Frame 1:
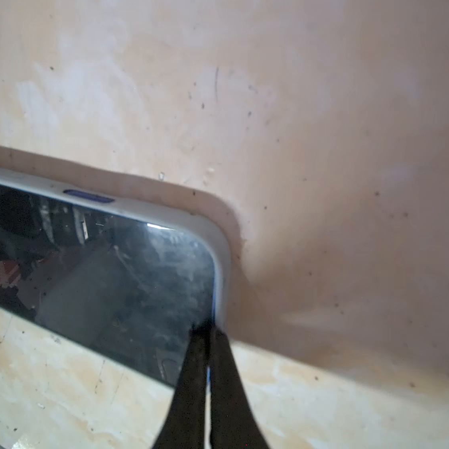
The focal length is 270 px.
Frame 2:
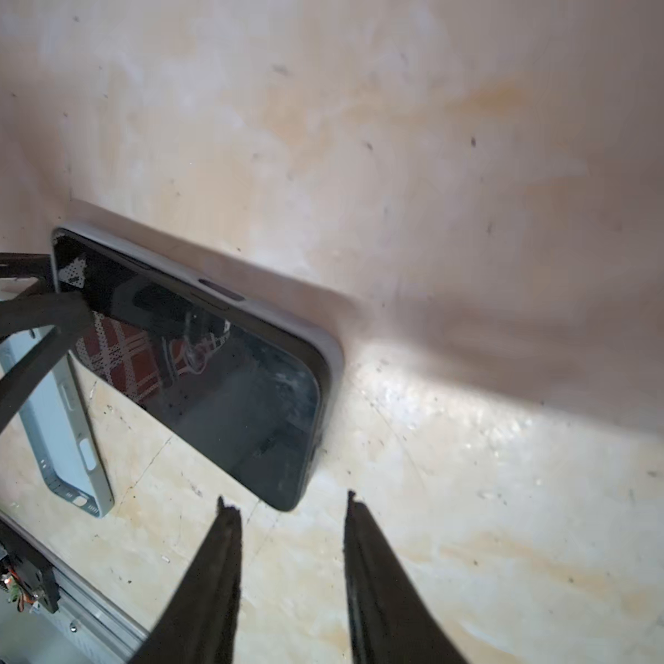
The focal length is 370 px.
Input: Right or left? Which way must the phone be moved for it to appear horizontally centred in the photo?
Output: right
